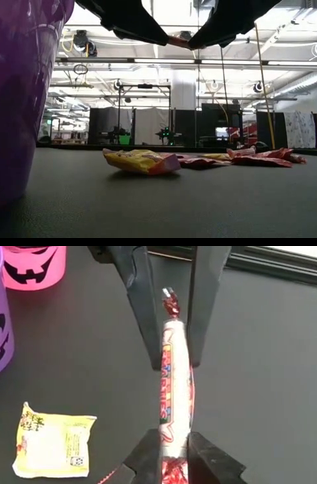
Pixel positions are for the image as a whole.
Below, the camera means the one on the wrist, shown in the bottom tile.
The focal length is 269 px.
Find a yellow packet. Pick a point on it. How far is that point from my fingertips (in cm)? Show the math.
Where the fingertips would meet: pixel (181, 441), depth ≈ 10.9 cm
Yellow packet: pixel (53, 440), depth ≈ 26.1 cm
Ahead = object depth − fingertip depth = 26.1 − 10.9 = 15.2 cm
Right of the fingertips ≈ -11.0 cm
Down from the fingertips ≈ 2.5 cm
Total distance = √(ahead² + right² + down²) = √(15.2² + (-11.0)² + 2.5²) = 18.9 cm
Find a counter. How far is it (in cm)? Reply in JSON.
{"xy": [300, 370], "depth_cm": 39.7}
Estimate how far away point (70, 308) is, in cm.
37.9
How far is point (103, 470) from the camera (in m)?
0.268
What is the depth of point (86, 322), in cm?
37.0
